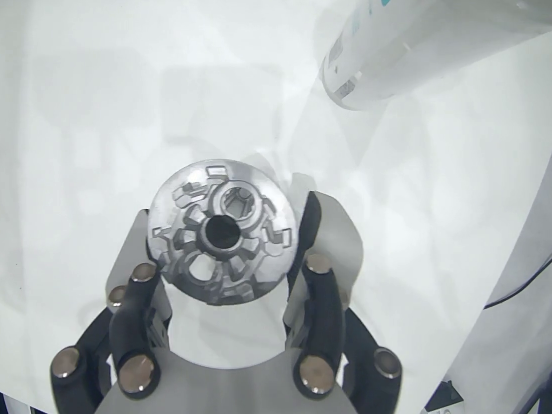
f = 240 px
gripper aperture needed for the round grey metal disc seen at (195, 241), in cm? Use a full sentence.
The width across the round grey metal disc seen at (195, 241) works out to 5.7 centimetres.
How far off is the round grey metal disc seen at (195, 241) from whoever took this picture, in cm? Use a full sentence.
The camera is separated from the round grey metal disc seen at (195, 241) by 9.0 centimetres.
